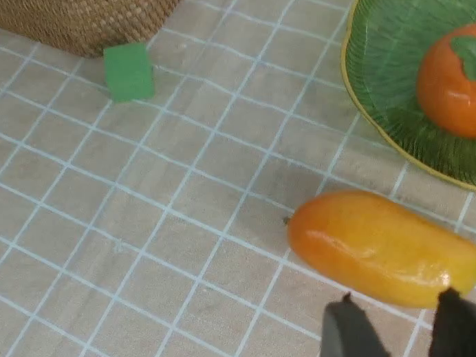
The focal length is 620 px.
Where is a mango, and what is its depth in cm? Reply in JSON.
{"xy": [381, 255], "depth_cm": 39.4}
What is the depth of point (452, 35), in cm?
45.2
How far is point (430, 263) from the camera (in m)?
0.39
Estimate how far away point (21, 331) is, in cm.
46.2
